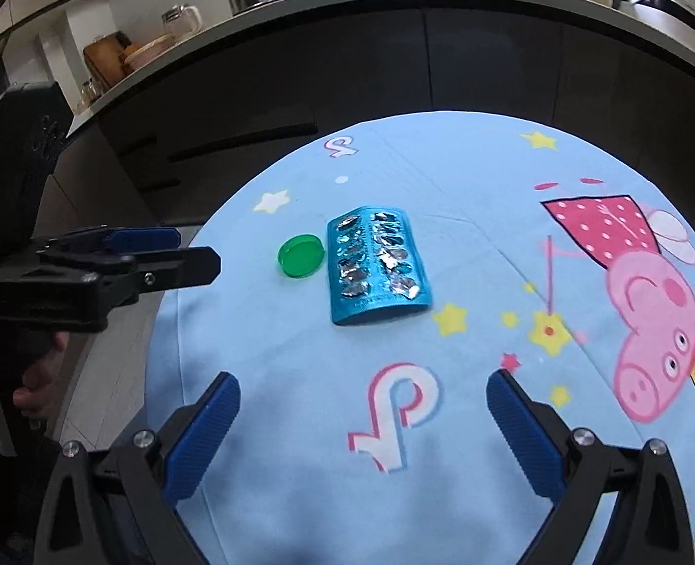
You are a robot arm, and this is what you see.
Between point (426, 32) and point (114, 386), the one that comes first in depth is point (426, 32).
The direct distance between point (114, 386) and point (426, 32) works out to 60.3in.
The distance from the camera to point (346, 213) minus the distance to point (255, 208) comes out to -2.0in.
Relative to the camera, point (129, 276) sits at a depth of 3.9in.
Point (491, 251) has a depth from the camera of 8.2in.
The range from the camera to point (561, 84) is 19.8in.
